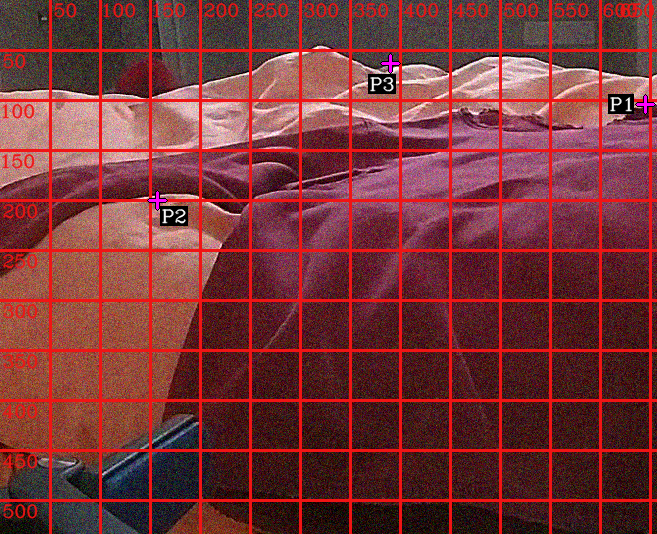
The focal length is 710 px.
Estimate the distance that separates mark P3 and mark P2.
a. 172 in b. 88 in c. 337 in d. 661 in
b. 88 in
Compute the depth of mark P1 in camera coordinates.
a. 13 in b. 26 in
b. 26 in
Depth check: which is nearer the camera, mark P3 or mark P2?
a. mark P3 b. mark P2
b. mark P2
